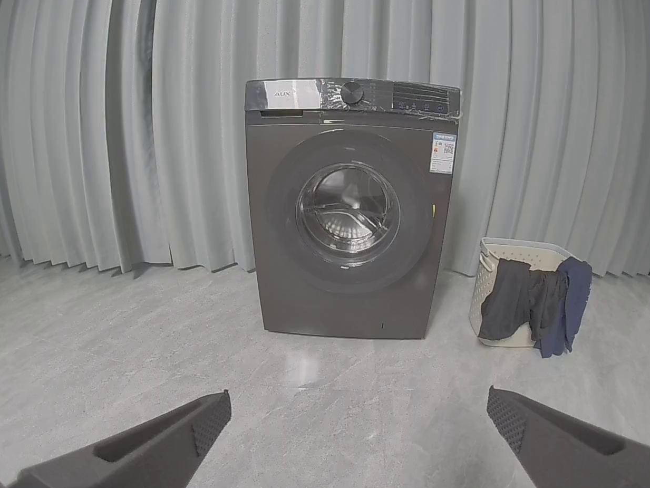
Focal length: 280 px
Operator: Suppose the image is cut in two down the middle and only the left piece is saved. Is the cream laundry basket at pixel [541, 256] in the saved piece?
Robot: no
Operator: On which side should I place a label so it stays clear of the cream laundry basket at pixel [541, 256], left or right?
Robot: left
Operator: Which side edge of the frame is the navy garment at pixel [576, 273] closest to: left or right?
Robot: right
